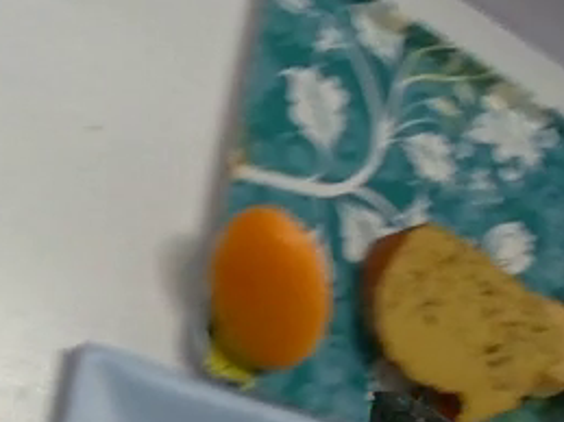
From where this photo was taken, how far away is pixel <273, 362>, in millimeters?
430 millimeters
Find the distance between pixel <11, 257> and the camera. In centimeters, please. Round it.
38 centimeters
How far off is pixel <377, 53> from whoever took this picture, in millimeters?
565 millimeters
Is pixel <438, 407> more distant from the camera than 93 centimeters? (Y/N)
N
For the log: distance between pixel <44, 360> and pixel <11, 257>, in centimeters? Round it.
5 centimeters
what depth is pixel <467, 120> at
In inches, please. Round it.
24 inches
